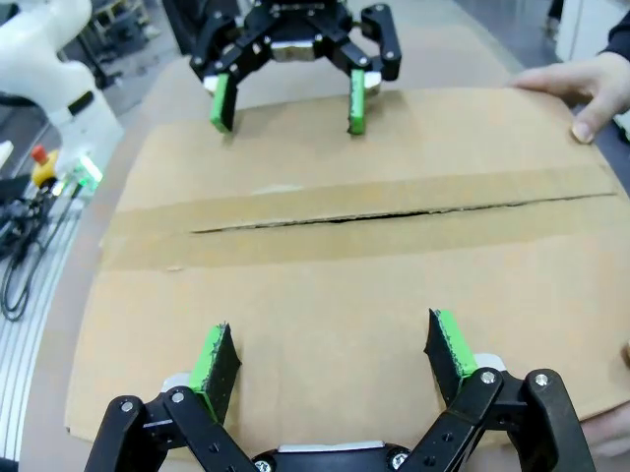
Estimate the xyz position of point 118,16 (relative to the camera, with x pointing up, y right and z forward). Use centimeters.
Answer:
(241.7, -206.5, 282.9)

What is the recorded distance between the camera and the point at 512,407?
8.4 centimetres

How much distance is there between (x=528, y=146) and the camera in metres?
0.204

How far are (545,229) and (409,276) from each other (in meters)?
0.089

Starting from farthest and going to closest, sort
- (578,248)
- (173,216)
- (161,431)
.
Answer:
1. (173,216)
2. (578,248)
3. (161,431)

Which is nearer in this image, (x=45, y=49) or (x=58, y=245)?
(x=45, y=49)

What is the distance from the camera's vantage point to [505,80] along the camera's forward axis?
1.436ft

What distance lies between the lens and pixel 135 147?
0.446 m

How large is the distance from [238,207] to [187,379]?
107 millimetres

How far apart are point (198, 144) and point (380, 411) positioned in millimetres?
202

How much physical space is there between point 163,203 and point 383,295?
0.460 ft

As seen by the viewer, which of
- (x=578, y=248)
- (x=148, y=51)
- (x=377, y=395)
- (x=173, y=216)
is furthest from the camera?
(x=148, y=51)

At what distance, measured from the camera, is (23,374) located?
41.3 cm

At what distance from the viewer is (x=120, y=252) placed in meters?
0.187

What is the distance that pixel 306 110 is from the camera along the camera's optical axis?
253 millimetres

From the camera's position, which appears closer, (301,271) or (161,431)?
(161,431)

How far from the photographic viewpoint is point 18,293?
50.5cm

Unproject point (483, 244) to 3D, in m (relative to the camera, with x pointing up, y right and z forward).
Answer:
(0.000, 0.083, 0.163)

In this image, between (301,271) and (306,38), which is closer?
(301,271)

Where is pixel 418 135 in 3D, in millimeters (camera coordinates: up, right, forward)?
(69, 65, 211)

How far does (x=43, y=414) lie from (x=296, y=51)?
0.387m

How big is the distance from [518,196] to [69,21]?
0.691 meters

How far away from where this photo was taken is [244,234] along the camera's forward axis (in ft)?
0.602
